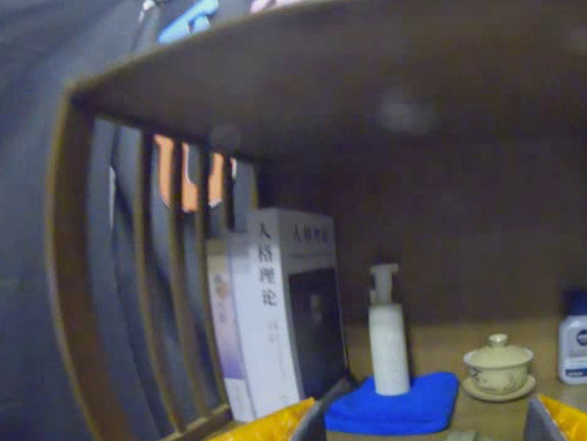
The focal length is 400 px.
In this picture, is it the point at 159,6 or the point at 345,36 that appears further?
the point at 159,6

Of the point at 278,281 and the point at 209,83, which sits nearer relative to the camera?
the point at 209,83

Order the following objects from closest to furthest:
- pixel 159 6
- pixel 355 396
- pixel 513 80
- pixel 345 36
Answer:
pixel 345 36
pixel 513 80
pixel 355 396
pixel 159 6

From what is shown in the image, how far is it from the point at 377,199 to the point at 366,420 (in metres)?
0.31

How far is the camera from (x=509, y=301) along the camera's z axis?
433 millimetres

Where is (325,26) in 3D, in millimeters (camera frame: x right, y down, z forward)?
(10, -154, 248)

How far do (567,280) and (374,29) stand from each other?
0.41m

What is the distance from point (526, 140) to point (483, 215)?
12.9 centimetres

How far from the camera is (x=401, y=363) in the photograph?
0.43 m

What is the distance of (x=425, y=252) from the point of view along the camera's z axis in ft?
1.59

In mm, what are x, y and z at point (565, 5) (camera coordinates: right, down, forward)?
(154, -168, 177)

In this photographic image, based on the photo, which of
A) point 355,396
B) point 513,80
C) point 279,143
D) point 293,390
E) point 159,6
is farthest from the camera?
point 159,6

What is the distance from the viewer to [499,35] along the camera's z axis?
0.758 ft

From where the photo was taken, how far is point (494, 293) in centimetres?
44.2

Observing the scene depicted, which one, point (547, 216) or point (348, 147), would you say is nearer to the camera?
point (547, 216)

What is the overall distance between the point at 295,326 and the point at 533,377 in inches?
11.30

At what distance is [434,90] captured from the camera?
0.33 metres

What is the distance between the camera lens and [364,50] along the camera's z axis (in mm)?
277

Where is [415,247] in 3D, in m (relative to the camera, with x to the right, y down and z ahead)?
(0.154, 0.040, 0.490)

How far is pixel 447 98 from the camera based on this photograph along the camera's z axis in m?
0.35

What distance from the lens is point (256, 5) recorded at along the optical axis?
103.9 cm

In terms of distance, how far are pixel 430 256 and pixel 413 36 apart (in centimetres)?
32.3

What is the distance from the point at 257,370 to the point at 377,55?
1.165ft
